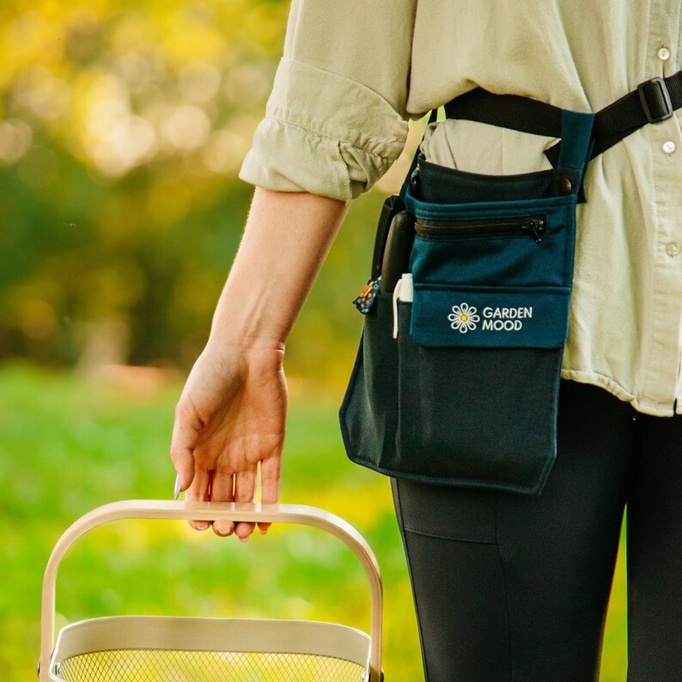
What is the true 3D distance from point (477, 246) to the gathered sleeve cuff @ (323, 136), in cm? 16.8
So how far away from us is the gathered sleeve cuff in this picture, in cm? 116.8
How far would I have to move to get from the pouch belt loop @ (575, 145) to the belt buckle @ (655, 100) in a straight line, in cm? 6.8
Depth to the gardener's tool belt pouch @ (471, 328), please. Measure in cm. 109.8
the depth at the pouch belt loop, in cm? 108.0
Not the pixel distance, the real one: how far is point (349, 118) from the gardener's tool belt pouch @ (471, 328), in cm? 20.6
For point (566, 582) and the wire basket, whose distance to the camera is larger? wire basket
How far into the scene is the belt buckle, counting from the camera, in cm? 107.4
